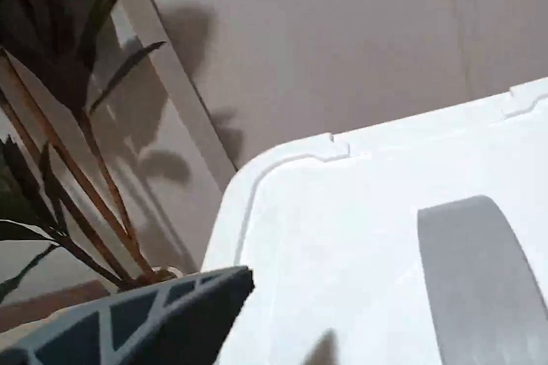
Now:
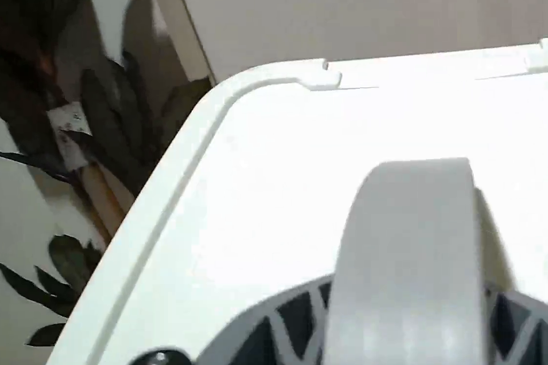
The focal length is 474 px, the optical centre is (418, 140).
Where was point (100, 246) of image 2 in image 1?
[25, 144]
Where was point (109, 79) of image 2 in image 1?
out of view
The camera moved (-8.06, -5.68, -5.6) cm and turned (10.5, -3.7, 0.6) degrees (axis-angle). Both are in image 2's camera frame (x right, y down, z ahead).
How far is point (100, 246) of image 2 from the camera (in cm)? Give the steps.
In image 1: (25, 144)
Lens distortion: too large to triangulate
Depth ≈ 117.6 cm
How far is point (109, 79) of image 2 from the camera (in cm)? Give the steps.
In image 1: out of view, so can't triangulate
Depth ≈ 104.1 cm
